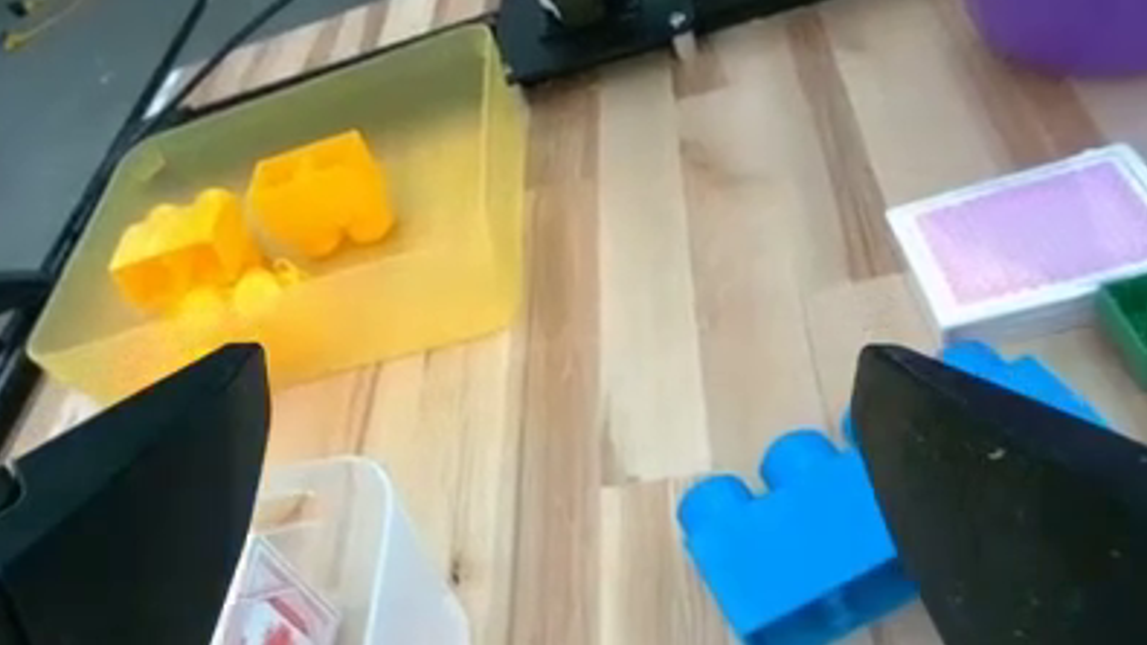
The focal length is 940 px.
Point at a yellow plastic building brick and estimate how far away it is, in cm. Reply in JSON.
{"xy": [320, 190], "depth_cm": 51.1}
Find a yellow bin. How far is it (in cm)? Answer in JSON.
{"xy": [416, 291], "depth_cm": 43.0}
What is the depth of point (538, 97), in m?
0.585
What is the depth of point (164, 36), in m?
3.344
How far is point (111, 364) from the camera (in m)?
0.466
